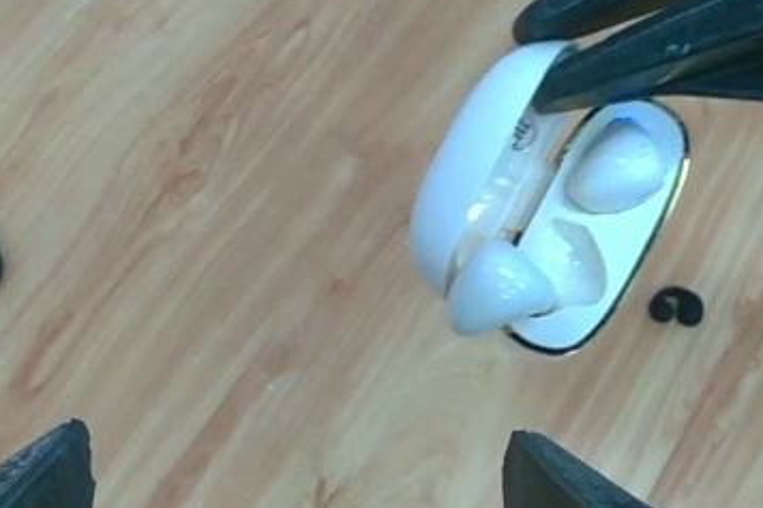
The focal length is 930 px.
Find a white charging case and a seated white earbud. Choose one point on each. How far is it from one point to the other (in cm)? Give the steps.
White charging case: at (526, 260), depth ≈ 16.1 cm
Seated white earbud: at (620, 170), depth ≈ 17.0 cm
Gap across the image ≈ 2.6 cm
Depth gap = 17.0 - 16.1 = 0.9 cm
Straight-line distance = √(gap across the image² + depth gap²) = √(2.6² + 0.9²) = 2.8 cm
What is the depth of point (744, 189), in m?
0.509
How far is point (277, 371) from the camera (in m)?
0.479
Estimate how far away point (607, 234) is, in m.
0.176
